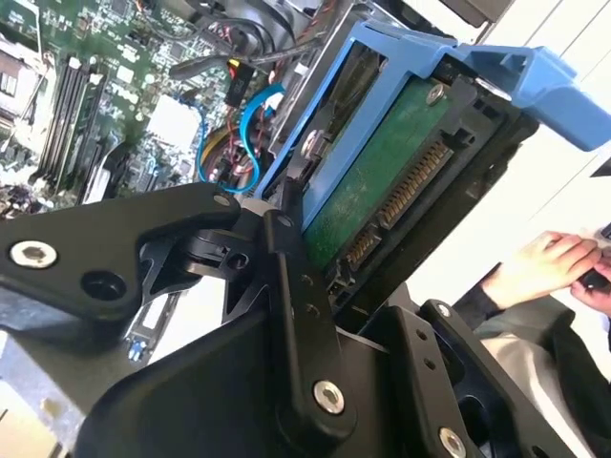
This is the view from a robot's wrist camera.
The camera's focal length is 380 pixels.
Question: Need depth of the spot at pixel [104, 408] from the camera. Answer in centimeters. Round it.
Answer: The camera is 5 centimeters from the spot at pixel [104, 408].

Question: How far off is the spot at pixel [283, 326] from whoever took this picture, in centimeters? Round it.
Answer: Close to 8 centimeters.

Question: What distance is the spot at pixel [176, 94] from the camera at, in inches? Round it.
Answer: Close to 15 inches.

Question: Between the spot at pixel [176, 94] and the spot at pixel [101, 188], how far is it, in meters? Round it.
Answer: Straight line: 0.12 meters.

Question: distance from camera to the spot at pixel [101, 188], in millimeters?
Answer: Roughly 354 millimeters.

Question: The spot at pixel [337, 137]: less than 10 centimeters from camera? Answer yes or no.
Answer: No

